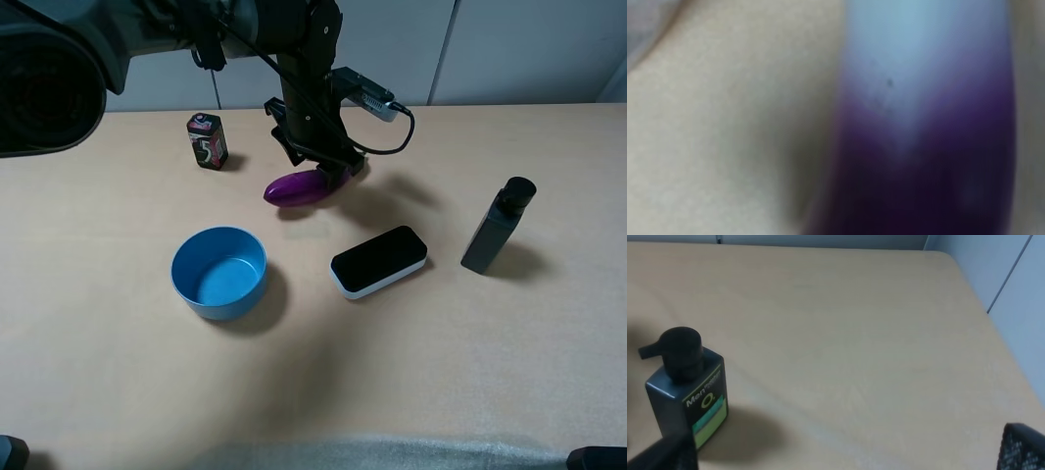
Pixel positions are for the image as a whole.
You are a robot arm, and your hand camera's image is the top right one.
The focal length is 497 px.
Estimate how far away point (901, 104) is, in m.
0.12
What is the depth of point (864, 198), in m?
0.12
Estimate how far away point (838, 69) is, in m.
0.12
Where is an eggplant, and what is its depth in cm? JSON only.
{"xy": [924, 222], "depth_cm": 12.2}
